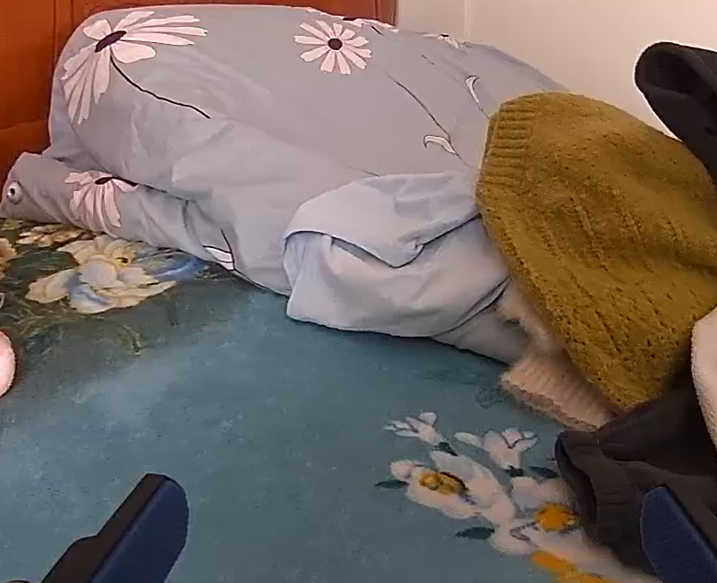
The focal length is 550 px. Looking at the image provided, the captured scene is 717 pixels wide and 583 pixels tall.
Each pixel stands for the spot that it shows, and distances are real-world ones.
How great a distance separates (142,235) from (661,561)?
1.950 ft

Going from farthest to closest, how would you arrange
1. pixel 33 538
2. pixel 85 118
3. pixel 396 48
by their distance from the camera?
pixel 396 48, pixel 85 118, pixel 33 538

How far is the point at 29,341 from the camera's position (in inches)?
15.97

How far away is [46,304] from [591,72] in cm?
158.2

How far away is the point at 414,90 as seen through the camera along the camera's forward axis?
0.919 meters

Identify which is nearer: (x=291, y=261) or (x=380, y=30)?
(x=291, y=261)

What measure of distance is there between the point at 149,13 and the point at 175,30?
0.070 metres

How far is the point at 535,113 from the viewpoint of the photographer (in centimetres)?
39.9

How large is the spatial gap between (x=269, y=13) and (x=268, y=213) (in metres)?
0.529

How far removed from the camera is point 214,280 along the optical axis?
1.699 feet

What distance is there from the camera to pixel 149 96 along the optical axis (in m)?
0.594

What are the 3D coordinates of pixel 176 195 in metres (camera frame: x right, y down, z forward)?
(-0.190, -0.100, 0.546)

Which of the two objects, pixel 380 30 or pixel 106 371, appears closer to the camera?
pixel 106 371

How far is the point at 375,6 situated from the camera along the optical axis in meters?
1.417

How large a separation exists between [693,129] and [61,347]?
51.1cm

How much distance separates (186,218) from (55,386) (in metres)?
0.243

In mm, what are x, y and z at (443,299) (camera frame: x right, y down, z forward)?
(61, 6, 391)

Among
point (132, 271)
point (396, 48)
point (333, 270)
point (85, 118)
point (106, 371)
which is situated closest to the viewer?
point (106, 371)

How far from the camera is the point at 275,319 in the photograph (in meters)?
0.453

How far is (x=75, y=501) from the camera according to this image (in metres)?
0.255

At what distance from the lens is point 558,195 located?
1.184 feet

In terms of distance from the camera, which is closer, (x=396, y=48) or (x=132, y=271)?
(x=132, y=271)

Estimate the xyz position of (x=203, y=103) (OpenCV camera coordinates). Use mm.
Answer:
(-180, -215, 589)
